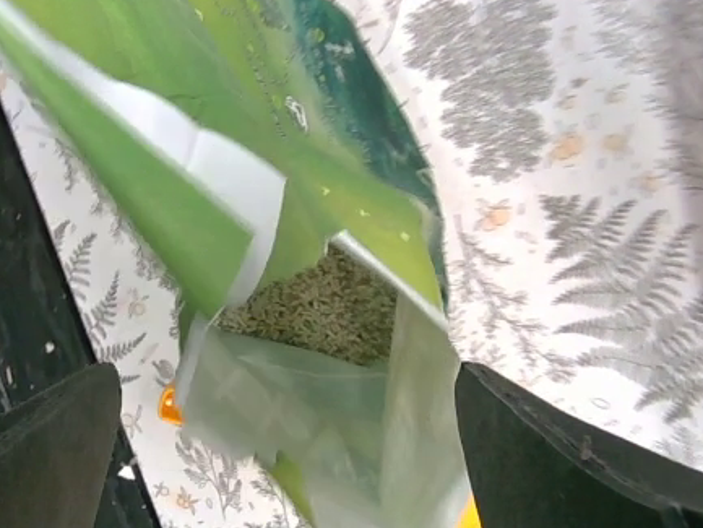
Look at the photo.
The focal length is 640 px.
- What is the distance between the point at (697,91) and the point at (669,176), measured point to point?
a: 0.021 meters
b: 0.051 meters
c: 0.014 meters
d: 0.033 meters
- b
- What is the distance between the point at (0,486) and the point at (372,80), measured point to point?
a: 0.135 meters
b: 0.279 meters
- b
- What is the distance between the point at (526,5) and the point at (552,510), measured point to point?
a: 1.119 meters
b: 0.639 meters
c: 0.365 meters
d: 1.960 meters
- c
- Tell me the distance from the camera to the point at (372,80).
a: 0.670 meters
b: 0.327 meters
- b
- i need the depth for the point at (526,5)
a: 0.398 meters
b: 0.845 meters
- a
